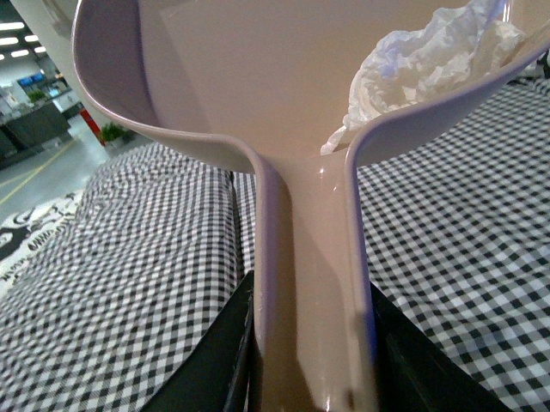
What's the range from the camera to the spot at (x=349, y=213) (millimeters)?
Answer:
90 mm
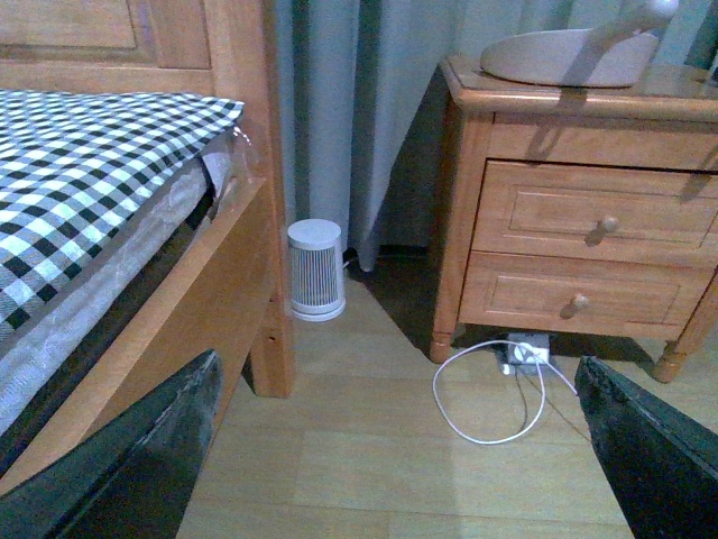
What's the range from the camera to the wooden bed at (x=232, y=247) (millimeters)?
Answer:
436 mm
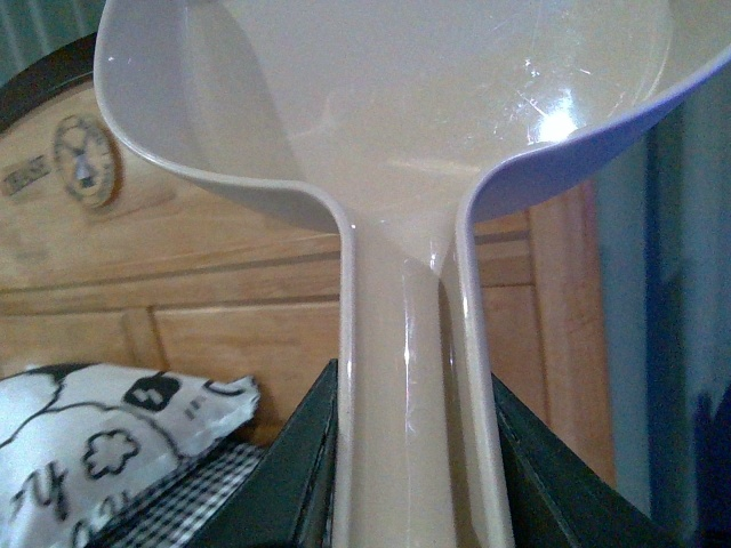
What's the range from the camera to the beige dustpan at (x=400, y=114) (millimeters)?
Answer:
182 mm
